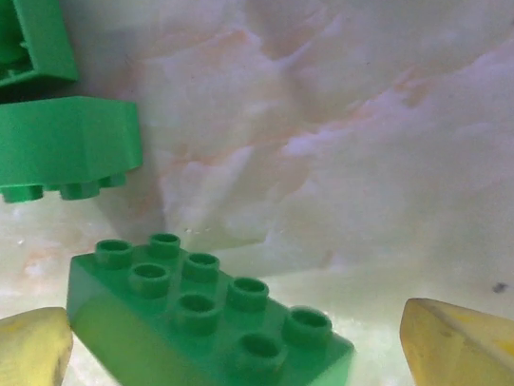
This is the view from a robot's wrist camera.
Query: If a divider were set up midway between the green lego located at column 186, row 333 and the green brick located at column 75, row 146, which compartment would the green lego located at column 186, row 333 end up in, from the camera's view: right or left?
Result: right
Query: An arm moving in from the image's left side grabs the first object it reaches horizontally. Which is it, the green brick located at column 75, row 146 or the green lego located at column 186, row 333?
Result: the green brick
